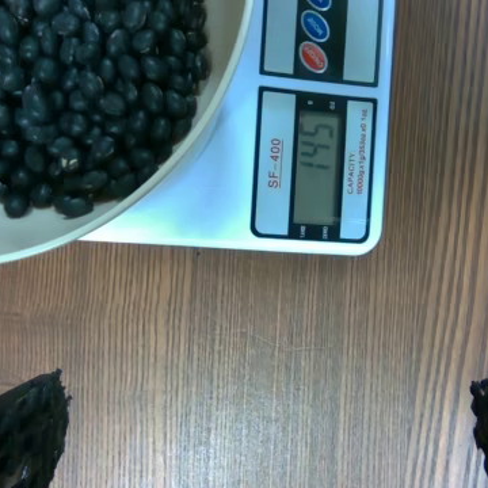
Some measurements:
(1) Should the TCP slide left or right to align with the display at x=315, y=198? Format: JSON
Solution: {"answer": "right"}
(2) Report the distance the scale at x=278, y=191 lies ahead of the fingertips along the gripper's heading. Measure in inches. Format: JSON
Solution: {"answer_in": 4.7}
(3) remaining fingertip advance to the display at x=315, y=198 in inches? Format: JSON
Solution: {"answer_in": 4.7}
